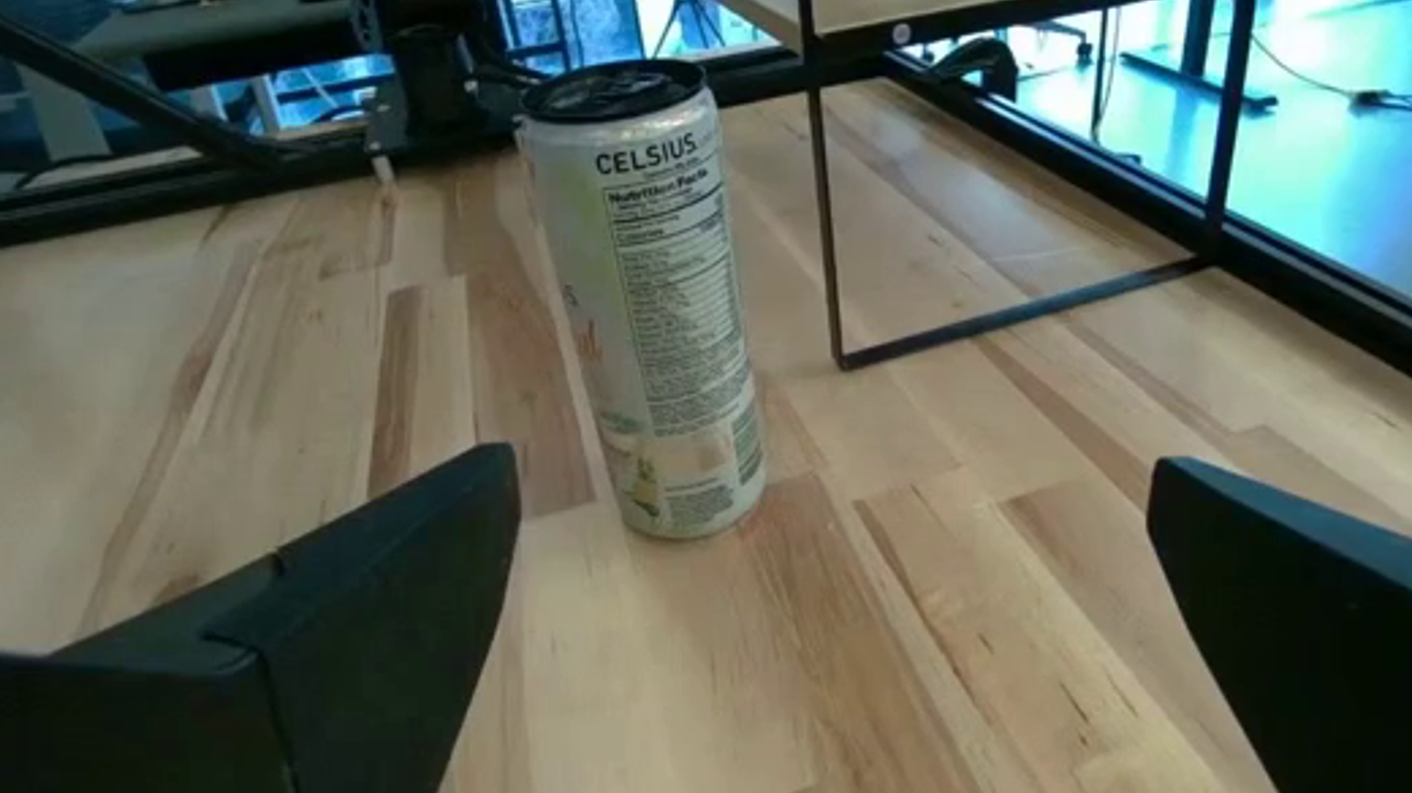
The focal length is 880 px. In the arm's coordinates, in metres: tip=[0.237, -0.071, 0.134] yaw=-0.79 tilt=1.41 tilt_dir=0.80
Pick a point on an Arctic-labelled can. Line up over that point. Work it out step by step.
Arctic-labelled can: at (620, 131)
Spot straight below the gripper: below the image
Error right in the image ≈ -0.051 m
Error up in the image ≈ 0.145 m
Image right, in the arm's axes = (cos(yaw), sin(yaw)) = (cos(-0.79), sin(-0.79)) = (0.704, -0.710)
Image up, in the arm's axes = (-sin(yaw), cos(yaw)) = (0.710, 0.704)
Move = error right × image right + error up × image up = -0.051 × (0.704, -0.710) + 0.145 × (0.710, 0.704) = (0.067, 0.138) m
Goal = tip + move = (0.237, -0.071) + (0.067, 0.138) = (0.304, 0.067) m
Length of the move = √(0.067² + 0.138²) = 0.153 m
Already lined up (within 0.02 m)? 0.153 ≥ 0.02, so no
